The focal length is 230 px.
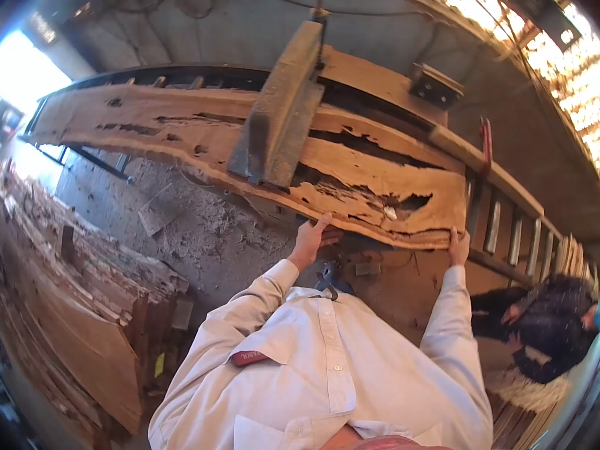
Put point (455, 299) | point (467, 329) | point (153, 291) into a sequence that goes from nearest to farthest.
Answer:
point (467, 329) → point (455, 299) → point (153, 291)

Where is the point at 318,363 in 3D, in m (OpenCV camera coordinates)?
(0.023, 0.173, 0.249)

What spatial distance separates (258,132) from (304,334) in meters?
0.410

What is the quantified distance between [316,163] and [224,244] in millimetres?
1103

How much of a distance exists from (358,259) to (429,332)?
1121 millimetres

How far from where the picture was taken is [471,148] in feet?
2.014

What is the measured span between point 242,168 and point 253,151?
0.251ft

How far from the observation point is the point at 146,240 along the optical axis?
1515mm

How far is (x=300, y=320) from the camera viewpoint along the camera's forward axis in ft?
1.224

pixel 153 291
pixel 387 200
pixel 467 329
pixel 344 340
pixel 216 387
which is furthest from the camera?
pixel 153 291

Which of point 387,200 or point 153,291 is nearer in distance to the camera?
point 387,200

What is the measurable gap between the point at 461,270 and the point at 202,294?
1.547 m

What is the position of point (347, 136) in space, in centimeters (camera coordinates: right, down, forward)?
(14.1, -27.0, 65.1)

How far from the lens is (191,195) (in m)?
1.514

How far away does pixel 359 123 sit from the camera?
0.662 metres

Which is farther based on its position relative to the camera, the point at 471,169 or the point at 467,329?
the point at 471,169

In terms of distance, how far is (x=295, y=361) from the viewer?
250mm

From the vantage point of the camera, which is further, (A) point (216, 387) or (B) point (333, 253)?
(B) point (333, 253)

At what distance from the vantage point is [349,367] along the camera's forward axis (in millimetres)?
249

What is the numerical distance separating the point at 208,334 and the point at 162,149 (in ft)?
1.878

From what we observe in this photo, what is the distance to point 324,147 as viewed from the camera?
639 mm

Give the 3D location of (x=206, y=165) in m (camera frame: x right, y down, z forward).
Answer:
(-0.268, -0.171, 0.606)

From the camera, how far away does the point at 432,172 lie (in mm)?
658
